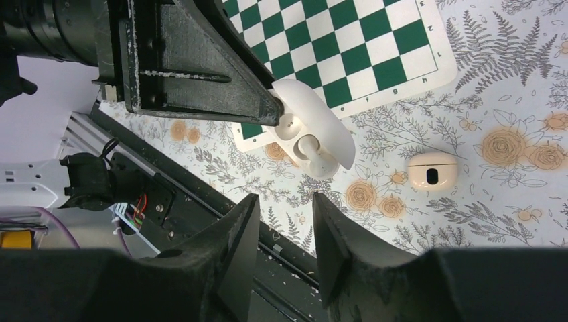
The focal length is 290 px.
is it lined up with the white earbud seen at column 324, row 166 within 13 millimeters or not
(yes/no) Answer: No.
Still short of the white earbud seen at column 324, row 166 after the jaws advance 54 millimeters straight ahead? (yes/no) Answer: No.
